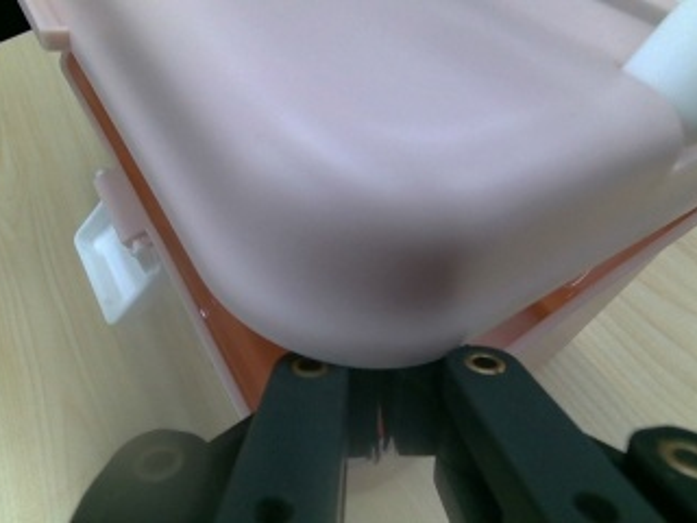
Input: Please tell me the depth of point column 375, row 245 as seen from the camera. (Unit: meters) Just the number.
Output: 0.068
Input: What is the distance between the camera and point column 57, row 86 in meters? Just the number.
Output: 0.383
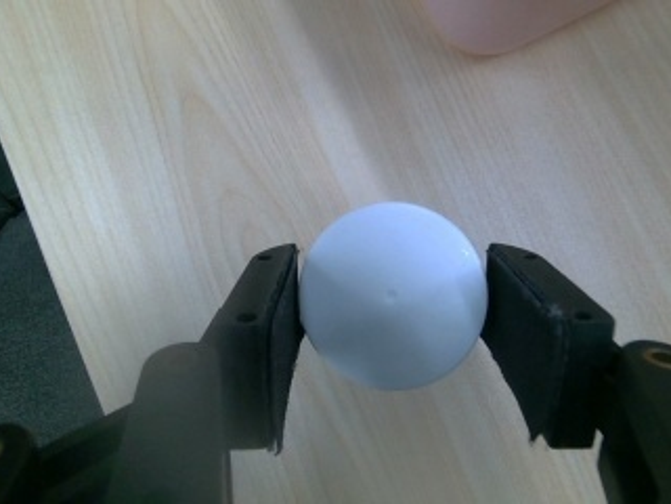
Input: Please tell me the depth of the white ball near column 391, row 292 as seen from the camera. (Unit: meters) Just the number.
Output: 0.088
Input: What is the distance between the camera and point column 244, row 28 in meters? Just the number.
Output: 0.159
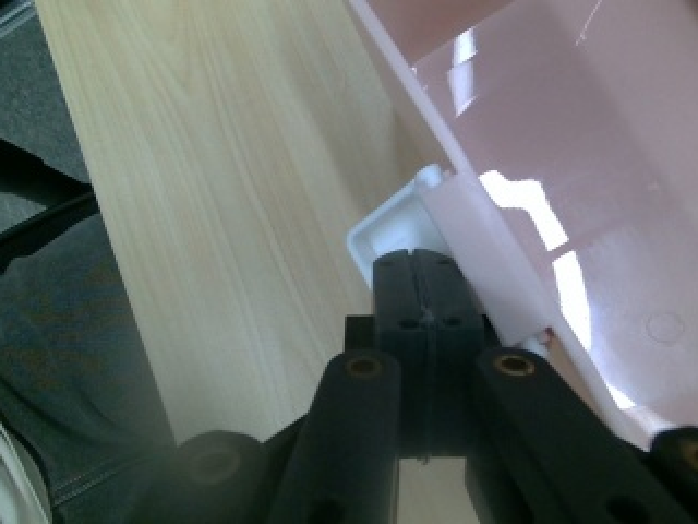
Input: Please tell me the depth of point column 79, row 129 as seen from the camera. (Unit: meters) Just the number.
Output: 0.263
Input: What is the distance between the camera and point column 605, row 225 in meters? Just the number.
Output: 0.192
